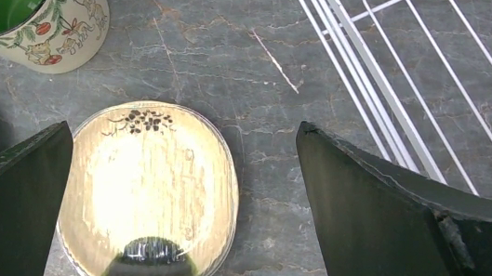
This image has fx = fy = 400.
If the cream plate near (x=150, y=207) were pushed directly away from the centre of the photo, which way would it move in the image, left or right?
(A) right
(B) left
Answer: (B) left
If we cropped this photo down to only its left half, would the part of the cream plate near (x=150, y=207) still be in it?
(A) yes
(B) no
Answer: (A) yes
